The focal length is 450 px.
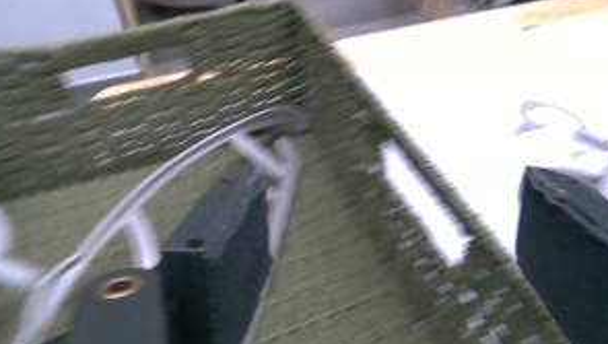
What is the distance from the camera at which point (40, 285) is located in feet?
0.737

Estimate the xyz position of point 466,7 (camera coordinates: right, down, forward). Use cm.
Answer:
(67.7, -68.4, 179.4)

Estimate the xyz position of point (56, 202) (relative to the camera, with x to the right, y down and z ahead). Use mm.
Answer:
(-180, 23, 345)

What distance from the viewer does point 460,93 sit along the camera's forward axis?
442 millimetres

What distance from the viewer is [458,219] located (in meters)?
0.189

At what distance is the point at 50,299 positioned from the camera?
0.732 ft

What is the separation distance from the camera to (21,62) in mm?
299

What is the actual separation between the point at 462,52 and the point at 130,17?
3.731 feet

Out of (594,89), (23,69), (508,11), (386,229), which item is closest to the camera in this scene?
(386,229)

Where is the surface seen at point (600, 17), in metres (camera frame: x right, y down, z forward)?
(0.395, -0.206, 0.556)

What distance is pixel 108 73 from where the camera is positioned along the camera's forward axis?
1439 mm

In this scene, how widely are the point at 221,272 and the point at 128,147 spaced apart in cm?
30.8

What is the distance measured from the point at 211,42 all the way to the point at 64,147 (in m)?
0.130

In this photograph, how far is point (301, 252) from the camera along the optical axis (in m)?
0.305

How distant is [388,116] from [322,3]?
1846 mm

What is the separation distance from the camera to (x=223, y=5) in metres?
1.879

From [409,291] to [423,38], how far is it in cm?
38.3

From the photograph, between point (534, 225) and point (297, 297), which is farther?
point (297, 297)

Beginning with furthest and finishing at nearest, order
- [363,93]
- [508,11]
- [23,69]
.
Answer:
[508,11] → [23,69] → [363,93]

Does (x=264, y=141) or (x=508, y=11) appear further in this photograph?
(x=508, y=11)

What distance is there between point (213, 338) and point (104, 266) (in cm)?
25.2

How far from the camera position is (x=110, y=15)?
131.9cm

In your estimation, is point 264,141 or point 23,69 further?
point 264,141
